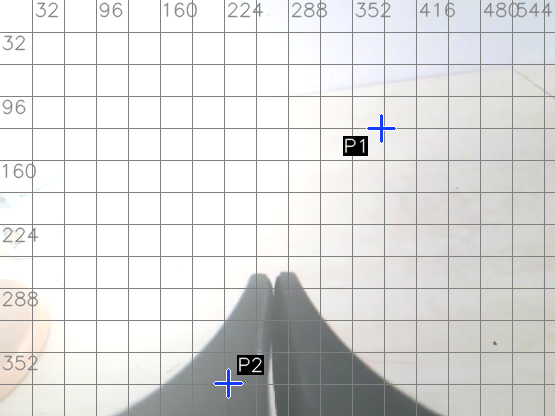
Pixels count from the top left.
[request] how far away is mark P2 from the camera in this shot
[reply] Roughly 2.6 in.
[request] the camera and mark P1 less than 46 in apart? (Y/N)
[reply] Y.
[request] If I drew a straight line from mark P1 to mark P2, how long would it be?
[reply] Roughly 20.3 in.
